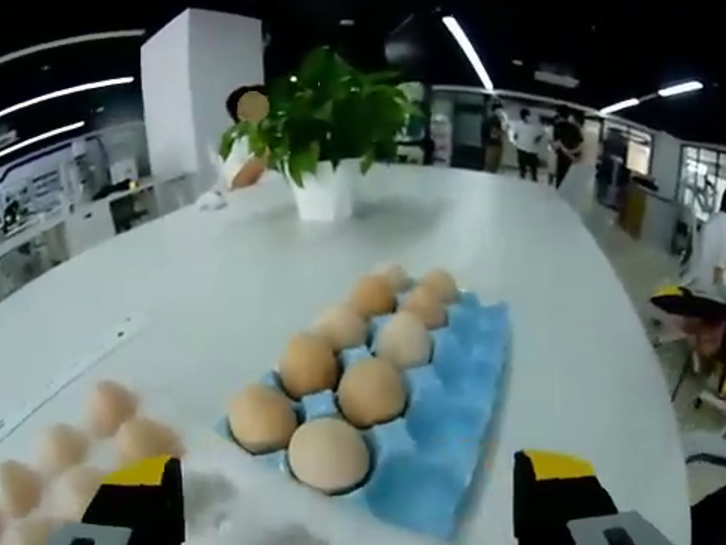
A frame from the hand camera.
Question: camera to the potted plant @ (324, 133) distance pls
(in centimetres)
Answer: 52.3 cm

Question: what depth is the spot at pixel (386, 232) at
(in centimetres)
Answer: 58.3 cm

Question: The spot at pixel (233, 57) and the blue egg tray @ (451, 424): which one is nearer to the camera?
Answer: the blue egg tray @ (451, 424)

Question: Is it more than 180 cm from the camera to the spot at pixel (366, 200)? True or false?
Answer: false

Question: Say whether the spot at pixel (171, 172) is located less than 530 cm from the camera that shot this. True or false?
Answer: true

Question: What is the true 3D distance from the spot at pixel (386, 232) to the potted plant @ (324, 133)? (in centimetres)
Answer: 21.2 cm

